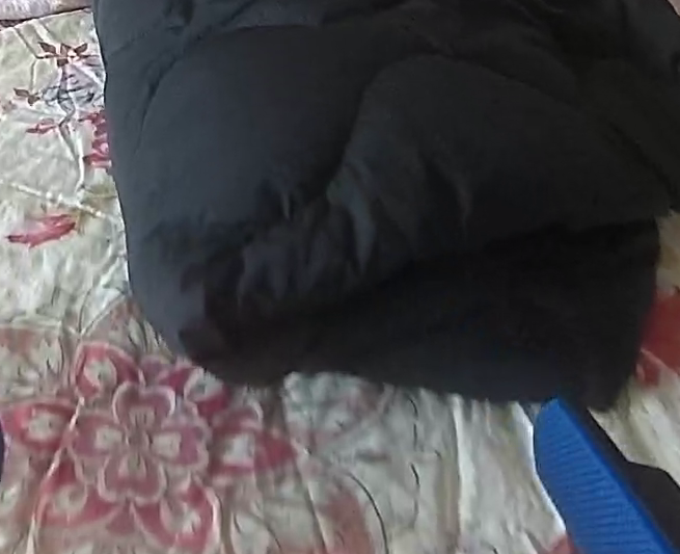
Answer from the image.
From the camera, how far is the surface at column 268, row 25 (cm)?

22.8 centimeters

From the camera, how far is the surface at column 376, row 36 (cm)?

21.9 centimeters

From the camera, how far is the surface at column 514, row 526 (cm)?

21.3 centimeters

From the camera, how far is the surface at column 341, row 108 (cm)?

20.4 centimeters

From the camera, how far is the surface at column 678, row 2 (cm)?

49.4 centimeters

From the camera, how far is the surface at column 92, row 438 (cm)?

22.8 centimeters

